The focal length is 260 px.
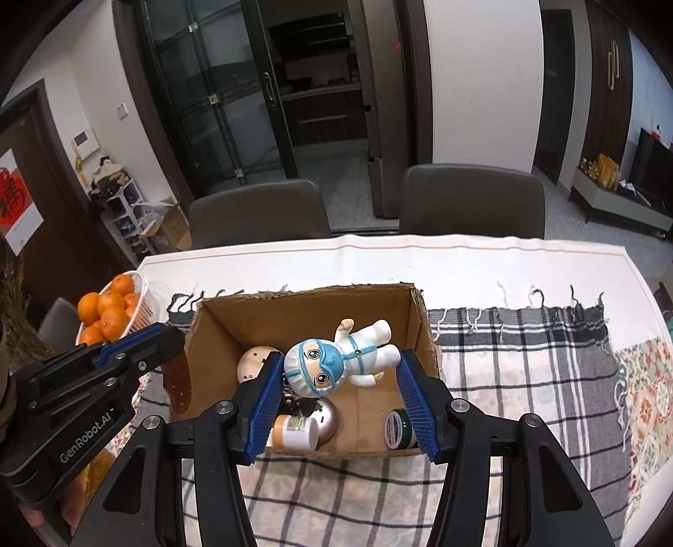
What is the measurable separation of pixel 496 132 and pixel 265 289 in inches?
49.95

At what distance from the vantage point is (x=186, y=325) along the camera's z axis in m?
0.442

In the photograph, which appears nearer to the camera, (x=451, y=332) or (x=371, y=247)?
(x=451, y=332)

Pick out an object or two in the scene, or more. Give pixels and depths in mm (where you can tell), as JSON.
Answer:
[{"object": "white-and-blue figurine", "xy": [336, 361], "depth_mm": 106}, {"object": "small white-capped bottle", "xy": [296, 431]}, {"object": "green tape roll", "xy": [398, 428], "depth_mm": 241}]

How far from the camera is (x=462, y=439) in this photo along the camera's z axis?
60mm

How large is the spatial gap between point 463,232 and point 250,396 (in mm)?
564

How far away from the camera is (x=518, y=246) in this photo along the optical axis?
1.460 feet

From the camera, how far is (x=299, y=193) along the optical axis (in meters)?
0.509

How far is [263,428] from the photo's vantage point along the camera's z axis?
0.079 m

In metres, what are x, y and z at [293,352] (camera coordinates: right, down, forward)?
(-0.020, 0.027, 0.109)

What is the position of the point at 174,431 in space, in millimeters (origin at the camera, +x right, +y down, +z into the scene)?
(-57, 48, 65)

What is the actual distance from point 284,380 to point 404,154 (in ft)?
4.992

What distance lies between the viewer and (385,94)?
1.062 meters

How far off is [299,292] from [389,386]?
0.561 feet

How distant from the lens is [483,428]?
62 mm

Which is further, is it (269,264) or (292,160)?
(292,160)

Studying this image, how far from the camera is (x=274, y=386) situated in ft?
0.323

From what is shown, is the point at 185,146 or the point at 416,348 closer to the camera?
the point at 416,348
